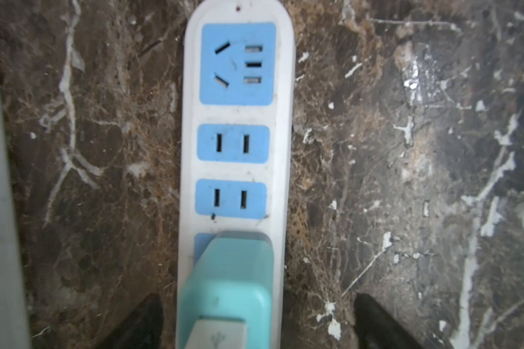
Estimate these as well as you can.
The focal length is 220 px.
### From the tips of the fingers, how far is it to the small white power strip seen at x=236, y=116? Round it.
8 centimeters

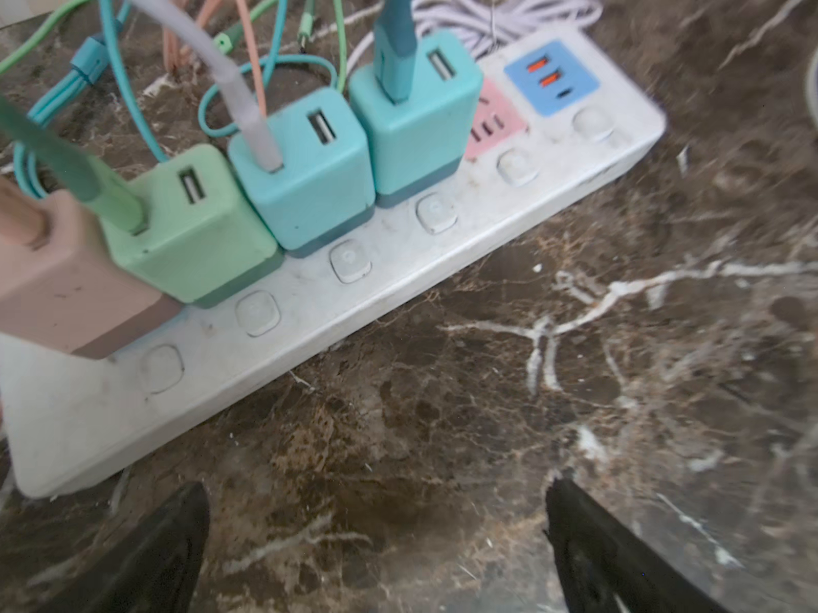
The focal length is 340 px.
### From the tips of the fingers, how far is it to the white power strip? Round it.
8 centimeters

